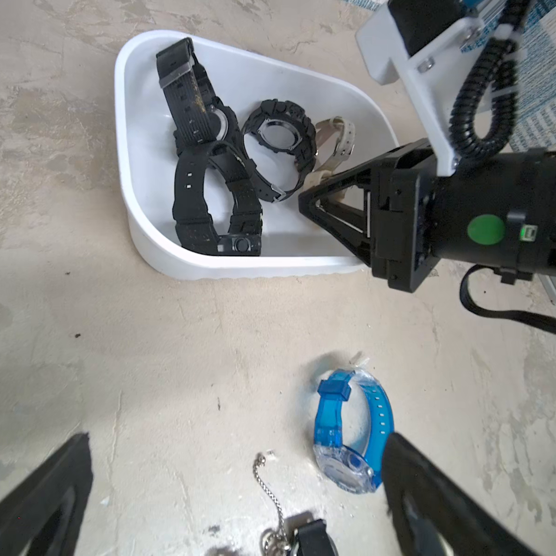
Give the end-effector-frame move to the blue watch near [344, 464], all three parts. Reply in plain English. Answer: That's 2.7 in right, 4.2 in down and 2.5 in forward.
